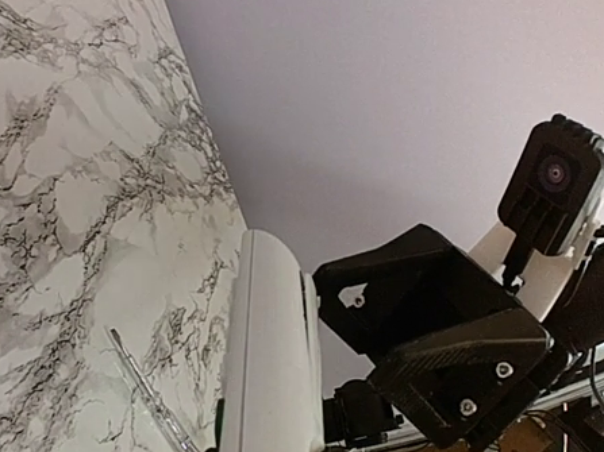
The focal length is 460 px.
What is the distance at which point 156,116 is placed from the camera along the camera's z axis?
474 mm

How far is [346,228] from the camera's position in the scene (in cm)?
71.7

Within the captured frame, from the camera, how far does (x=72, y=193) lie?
0.950ft

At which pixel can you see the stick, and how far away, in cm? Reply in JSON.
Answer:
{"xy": [153, 396], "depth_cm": 30.9}

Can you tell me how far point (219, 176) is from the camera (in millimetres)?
635

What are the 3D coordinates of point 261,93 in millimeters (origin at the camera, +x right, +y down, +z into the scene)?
(-61, -205, 685)

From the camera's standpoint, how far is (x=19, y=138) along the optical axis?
0.246 metres

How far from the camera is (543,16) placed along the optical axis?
61.7 centimetres

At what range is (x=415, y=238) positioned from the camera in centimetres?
19.7

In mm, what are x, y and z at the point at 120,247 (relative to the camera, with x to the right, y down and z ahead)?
(-140, 17, 334)

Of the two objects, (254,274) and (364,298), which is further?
(364,298)

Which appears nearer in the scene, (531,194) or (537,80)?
(531,194)

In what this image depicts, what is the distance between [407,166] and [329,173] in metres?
0.122

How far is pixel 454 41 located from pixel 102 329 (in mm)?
630

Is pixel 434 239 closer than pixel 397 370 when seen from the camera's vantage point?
No

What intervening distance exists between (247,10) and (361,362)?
620 millimetres

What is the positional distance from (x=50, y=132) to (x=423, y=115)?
542mm

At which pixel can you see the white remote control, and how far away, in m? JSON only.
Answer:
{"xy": [270, 412], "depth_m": 0.079}

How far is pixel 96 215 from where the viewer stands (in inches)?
12.29
